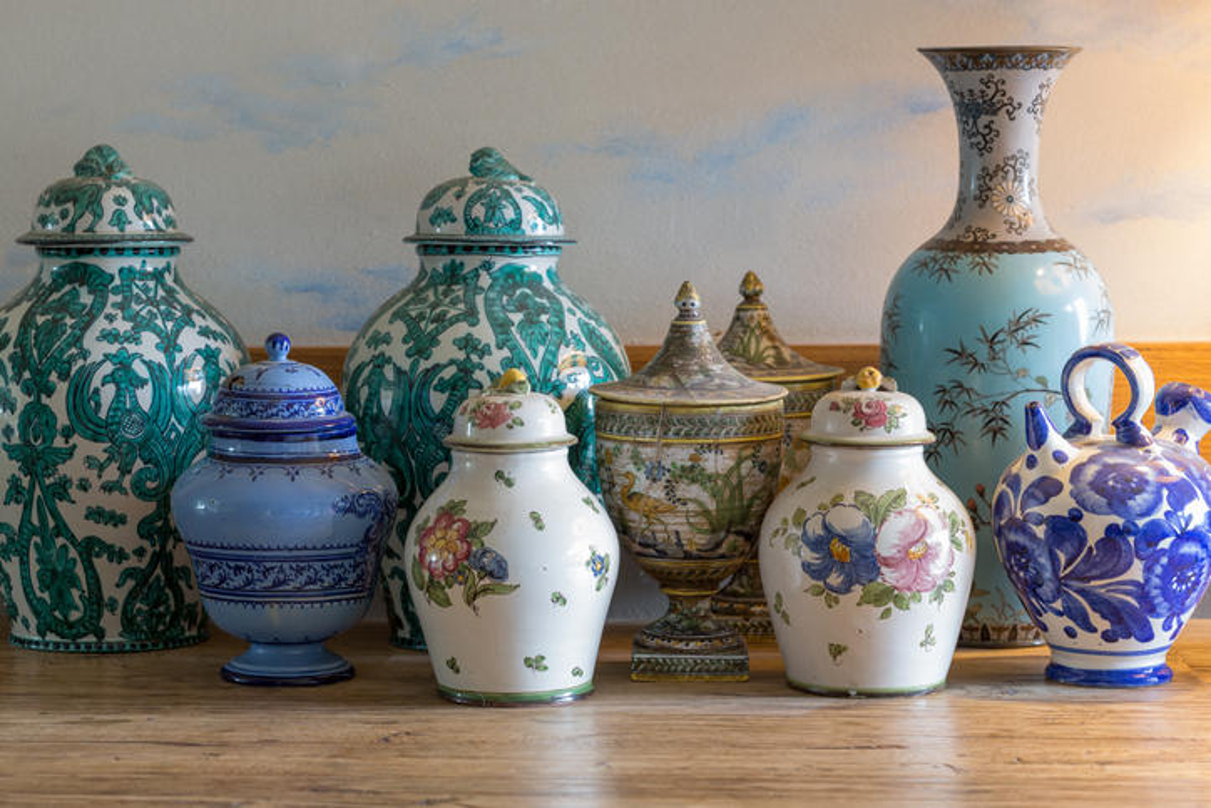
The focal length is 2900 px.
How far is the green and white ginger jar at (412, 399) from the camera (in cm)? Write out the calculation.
Edges: (493, 149), (403, 646)
Actual size ≈ 36.3 cm
Size in the image = √((493 - 403)² + (646 - 149)²) = 505 px
Depth = focal length × actual size / size in the image = 2900 × 36.3 / 505 = 208.5 cm
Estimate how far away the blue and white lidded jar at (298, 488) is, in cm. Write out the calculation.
Edges: (315, 367), (231, 681)
Actual size ≈ 22.2 cm
Size in the image = √((315 - 231)² + (681 - 367)²) = 325 px
Depth = focal length × actual size / size in the image = 2900 × 22.2 / 325 = 198.1 cm
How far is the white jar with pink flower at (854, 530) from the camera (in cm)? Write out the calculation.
Edges: (866, 367), (866, 695)
Actual size ≈ 22.0 cm
Size in the image = 695 - 367 = 328 px
Depth = focal length × actual size / size in the image = 2900 × 22.0 / 328 = 194.5 cm
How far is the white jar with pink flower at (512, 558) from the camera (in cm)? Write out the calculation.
Edges: (512, 368), (512, 705)
Actual size ≈ 22.5 cm
Size in the image = 705 - 368 = 337 px
Depth = focal length × actual size / size in the image = 2900 × 22.5 / 337 = 193.6 cm
